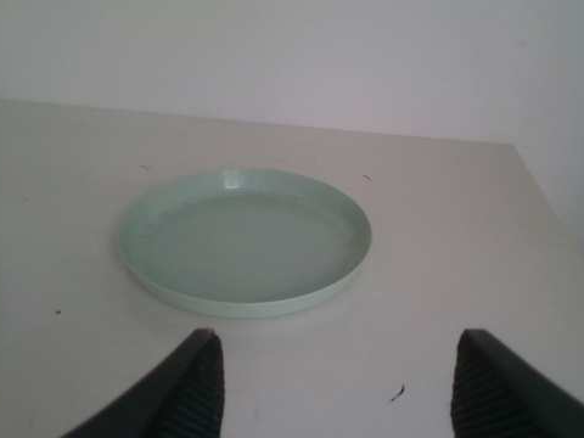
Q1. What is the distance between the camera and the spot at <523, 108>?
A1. Roughly 60 cm.

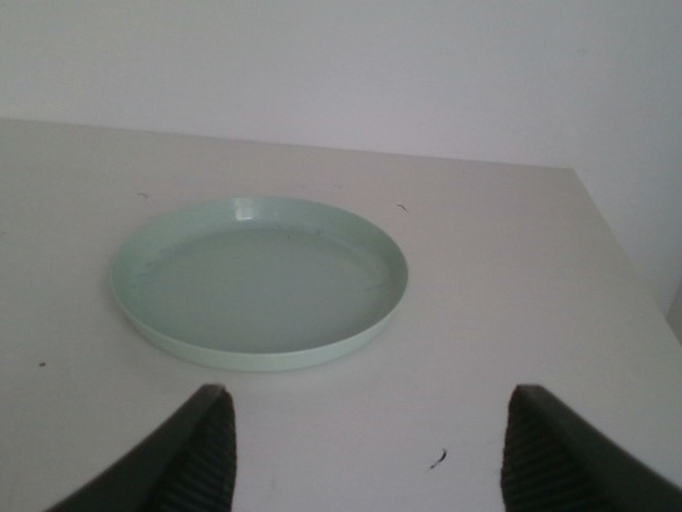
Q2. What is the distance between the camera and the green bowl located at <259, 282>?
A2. Roughly 42 cm.

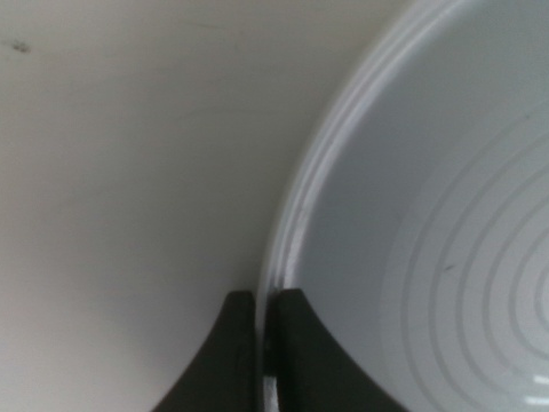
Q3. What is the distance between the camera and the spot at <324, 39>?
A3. Roughly 11 cm.

